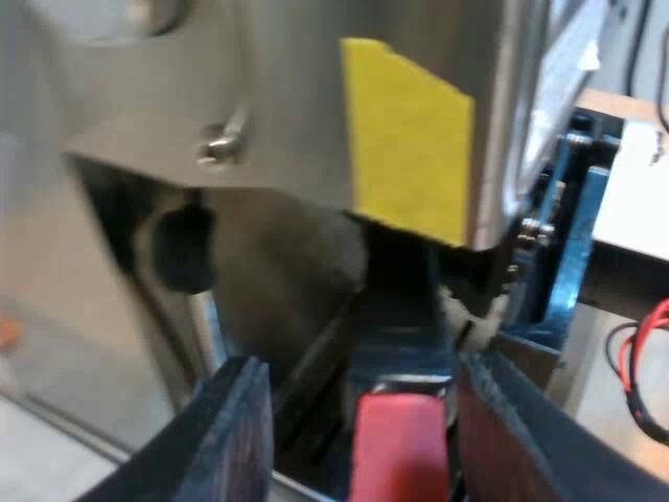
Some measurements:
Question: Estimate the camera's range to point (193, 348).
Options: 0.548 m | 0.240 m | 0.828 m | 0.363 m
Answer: 0.240 m

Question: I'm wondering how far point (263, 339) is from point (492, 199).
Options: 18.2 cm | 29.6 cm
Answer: 18.2 cm

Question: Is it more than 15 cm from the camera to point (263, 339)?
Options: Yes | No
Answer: Yes

